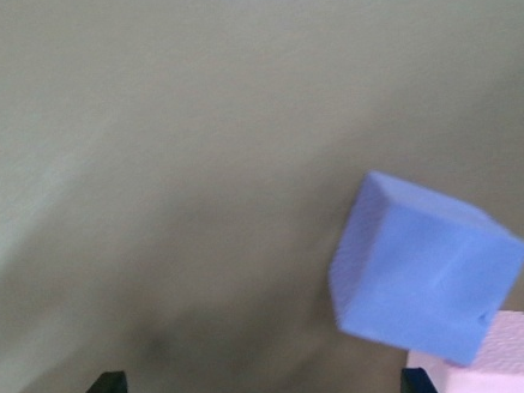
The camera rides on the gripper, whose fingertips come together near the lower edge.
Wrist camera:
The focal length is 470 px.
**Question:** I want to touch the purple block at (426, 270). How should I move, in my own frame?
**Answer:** 2.4 inches right, 1.3 inches up, 0.8 inches forward

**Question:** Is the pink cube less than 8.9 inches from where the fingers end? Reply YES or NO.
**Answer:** YES

